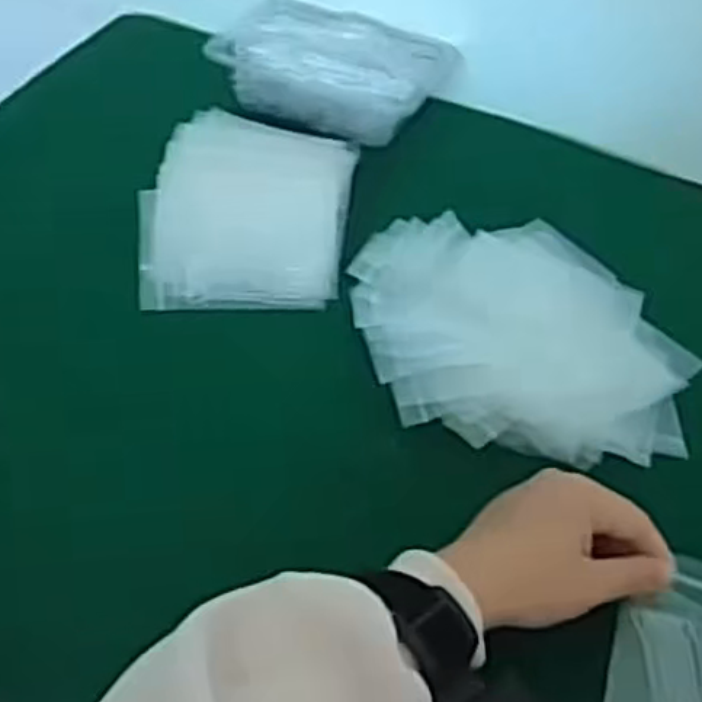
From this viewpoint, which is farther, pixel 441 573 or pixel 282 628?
pixel 441 573

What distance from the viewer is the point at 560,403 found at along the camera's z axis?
2.034 ft

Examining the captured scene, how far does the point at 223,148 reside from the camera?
0.702m

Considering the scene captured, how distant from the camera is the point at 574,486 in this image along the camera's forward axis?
50.2cm

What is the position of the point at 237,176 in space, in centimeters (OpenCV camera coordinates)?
(-7.7, -11.8, 68.9)

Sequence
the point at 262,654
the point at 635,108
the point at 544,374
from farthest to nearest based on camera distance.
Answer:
the point at 635,108 > the point at 544,374 > the point at 262,654

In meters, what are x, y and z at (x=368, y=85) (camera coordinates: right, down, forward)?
(0.013, -0.205, 0.784)

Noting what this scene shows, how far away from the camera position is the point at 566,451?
0.588 metres

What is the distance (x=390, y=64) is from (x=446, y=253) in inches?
7.66

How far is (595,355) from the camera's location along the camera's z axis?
0.656 meters

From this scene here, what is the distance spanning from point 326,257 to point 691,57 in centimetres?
37.7

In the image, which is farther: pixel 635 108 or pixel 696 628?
pixel 635 108

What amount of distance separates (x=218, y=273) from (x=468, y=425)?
20.1 cm

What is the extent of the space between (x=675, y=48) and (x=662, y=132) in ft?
0.235

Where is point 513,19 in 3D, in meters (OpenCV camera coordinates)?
(0.141, -0.288, 0.886)

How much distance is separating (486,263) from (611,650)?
289mm

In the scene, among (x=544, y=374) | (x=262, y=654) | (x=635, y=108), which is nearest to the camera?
(x=262, y=654)

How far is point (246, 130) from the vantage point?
724 millimetres

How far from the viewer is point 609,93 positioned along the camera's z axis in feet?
2.868

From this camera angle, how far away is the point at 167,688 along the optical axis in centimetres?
43.3

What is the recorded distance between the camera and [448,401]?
23.45 inches

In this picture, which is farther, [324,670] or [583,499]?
[583,499]

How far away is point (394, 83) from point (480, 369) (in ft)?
0.912
